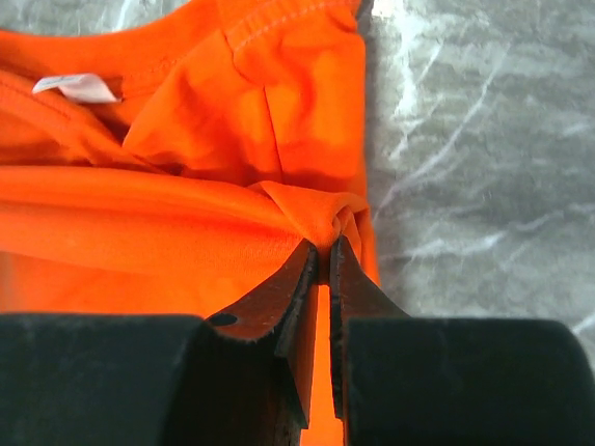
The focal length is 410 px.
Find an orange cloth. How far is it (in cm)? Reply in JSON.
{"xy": [160, 201], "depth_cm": 17.0}
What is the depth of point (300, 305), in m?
0.086
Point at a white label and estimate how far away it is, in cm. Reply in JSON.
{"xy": [86, 88], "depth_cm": 18.6}
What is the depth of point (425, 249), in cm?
19.0
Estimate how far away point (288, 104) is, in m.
0.162
